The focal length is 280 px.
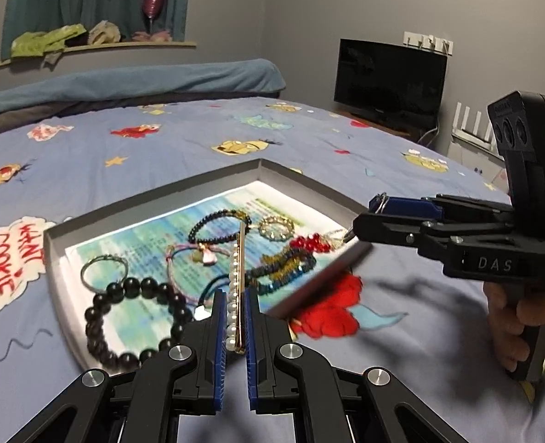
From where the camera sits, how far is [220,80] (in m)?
1.07

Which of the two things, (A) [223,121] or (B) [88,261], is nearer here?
(B) [88,261]

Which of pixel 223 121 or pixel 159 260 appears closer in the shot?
pixel 159 260

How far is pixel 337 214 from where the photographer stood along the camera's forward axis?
12.92 inches

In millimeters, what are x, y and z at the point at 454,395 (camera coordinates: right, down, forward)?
(136, 121, 143)

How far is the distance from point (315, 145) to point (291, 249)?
15.89 inches

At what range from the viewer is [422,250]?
0.474 ft

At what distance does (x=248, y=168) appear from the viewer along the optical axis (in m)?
0.38

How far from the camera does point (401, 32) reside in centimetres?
134.6

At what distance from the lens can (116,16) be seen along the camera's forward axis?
1.80 metres

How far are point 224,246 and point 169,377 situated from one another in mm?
212

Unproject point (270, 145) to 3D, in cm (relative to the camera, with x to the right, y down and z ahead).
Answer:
(-0.2, -15.7, 57.4)

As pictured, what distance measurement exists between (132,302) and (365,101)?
171.5 centimetres

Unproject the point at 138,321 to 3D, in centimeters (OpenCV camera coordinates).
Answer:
(-9.7, 7.4, 18.2)

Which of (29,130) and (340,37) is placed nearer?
(29,130)

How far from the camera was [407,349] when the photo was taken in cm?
18.4

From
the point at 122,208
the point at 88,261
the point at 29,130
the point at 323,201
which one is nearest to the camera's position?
the point at 88,261

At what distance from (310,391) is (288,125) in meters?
0.76

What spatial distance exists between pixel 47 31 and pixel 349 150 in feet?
8.70

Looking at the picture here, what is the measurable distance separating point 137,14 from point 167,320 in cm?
292.6

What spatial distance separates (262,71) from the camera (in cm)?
117.2

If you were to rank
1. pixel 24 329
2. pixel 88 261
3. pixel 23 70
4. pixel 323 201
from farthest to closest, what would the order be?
1. pixel 23 70
2. pixel 323 201
3. pixel 88 261
4. pixel 24 329

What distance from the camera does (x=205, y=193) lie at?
340 mm
